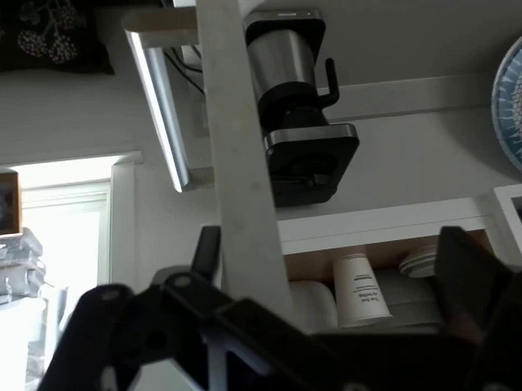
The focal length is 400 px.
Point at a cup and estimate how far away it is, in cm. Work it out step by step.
Location: (361, 290)
Opposite edges: (348, 255), (365, 324)
Size in the image = √((365 - 348)² + (324 - 255)²) = 71 px
Physical size ≈ 10.0 cm
Depth = focal length × physical size / size in the image = 400 × 10.0 / 71 = 56.3 cm
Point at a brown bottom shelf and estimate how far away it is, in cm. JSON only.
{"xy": [312, 263], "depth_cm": 60.4}
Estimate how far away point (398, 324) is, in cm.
66.3
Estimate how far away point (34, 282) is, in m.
0.982
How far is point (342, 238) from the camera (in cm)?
56.8
